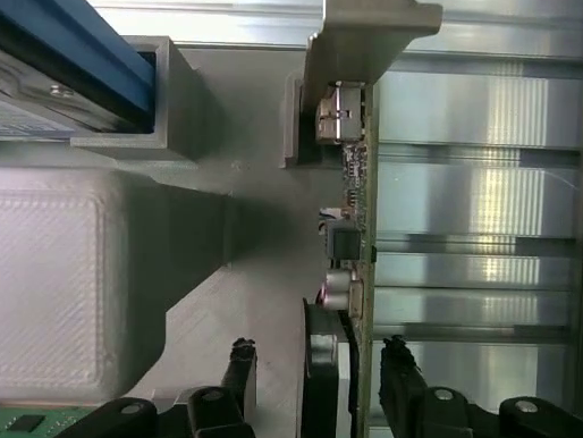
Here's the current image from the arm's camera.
Prompt: How far away does the silvery bracket at pixel [360, 13] sit from the point where this was shot?
Response: 2.8 inches.

Prompt: Estimate how far from the lens the surface at [90, 15] is.
Response: 4.3 inches.

Prompt: Estimate the camera's range to the gpu at pixel [355, 205].
Response: 4.8 inches.

Prompt: Next: depth of the surface at [566, 134] minus depth of the surface at [121, 129].
Response: 1.7 inches.

